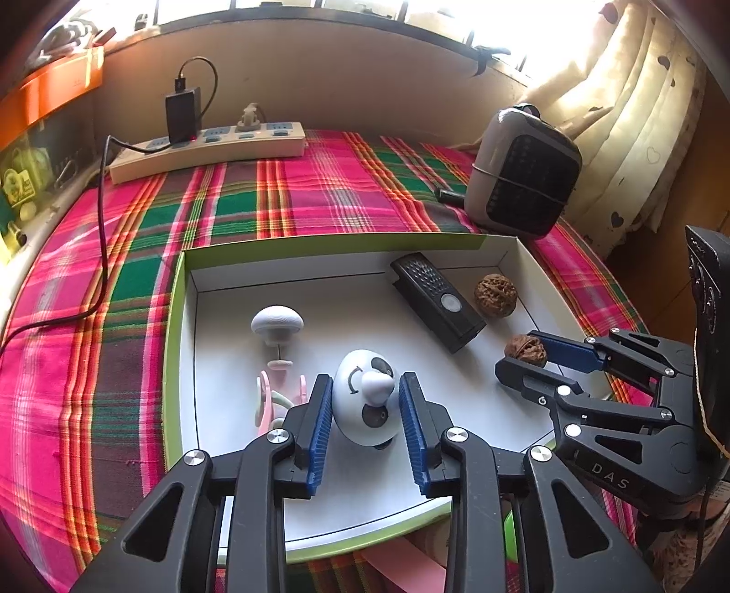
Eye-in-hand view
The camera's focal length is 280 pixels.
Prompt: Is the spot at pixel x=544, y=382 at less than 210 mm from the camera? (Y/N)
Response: Y.

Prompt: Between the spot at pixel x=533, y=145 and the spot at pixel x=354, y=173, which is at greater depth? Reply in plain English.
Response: Between the spot at pixel x=533, y=145 and the spot at pixel x=354, y=173, the more distant from the lens is the spot at pixel x=354, y=173.

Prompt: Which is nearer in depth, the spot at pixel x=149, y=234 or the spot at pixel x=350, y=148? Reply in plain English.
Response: In the depth comparison of the spot at pixel x=149, y=234 and the spot at pixel x=350, y=148, the closer one is the spot at pixel x=149, y=234.

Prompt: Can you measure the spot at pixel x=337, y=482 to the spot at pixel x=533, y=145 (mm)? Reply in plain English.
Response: The spot at pixel x=533, y=145 lies at a distance from the spot at pixel x=337, y=482 of about 290 mm.

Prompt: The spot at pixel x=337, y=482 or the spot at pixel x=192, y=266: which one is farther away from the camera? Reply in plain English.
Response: Of the two, the spot at pixel x=337, y=482 and the spot at pixel x=192, y=266, the farther is the spot at pixel x=192, y=266.

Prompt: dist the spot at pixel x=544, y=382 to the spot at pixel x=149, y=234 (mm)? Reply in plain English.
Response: A string stretched from the spot at pixel x=544, y=382 to the spot at pixel x=149, y=234 would measure 294 mm.

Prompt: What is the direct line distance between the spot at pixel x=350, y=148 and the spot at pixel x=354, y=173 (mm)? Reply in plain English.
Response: The distance of the spot at pixel x=350, y=148 from the spot at pixel x=354, y=173 is about 85 mm.

